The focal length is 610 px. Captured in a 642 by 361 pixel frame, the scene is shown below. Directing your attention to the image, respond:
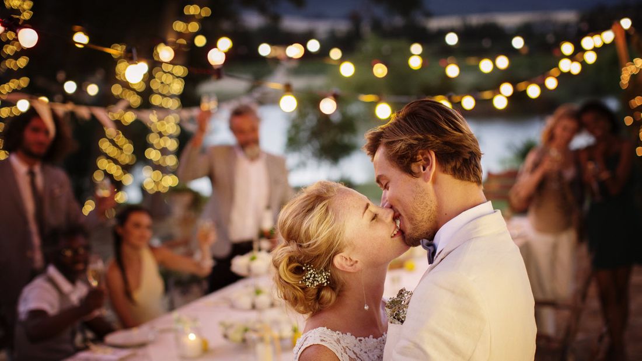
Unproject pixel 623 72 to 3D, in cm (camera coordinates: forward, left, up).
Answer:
(415, -205, 73)

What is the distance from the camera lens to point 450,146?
148 cm

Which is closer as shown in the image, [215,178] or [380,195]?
[215,178]

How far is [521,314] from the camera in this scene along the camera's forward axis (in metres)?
1.39

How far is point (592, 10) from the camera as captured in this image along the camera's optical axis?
32.1 ft

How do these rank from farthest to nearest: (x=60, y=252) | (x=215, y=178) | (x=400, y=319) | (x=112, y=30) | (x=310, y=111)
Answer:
(x=310, y=111) > (x=112, y=30) > (x=215, y=178) > (x=60, y=252) > (x=400, y=319)

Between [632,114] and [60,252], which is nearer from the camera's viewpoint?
[60,252]

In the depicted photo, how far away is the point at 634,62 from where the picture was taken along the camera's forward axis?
4250 mm

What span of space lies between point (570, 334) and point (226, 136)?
7.80 m

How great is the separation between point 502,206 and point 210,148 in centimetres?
579

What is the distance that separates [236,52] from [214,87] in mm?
7089

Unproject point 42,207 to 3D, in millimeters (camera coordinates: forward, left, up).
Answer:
(3936, 1783, -170)

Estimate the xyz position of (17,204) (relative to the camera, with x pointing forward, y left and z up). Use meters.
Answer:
(3.85, 1.90, -0.15)

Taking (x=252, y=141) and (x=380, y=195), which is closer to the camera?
(x=252, y=141)

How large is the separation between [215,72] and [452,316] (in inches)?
66.9

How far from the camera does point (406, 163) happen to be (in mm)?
1516

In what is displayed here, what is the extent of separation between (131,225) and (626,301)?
3.47 meters

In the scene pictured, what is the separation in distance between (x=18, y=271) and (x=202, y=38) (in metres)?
2.05

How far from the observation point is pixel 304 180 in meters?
10.1

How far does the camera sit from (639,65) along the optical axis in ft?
13.4

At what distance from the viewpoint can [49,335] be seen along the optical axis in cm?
296

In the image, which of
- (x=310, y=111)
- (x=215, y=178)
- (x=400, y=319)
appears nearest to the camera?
(x=400, y=319)

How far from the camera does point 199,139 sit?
4309mm
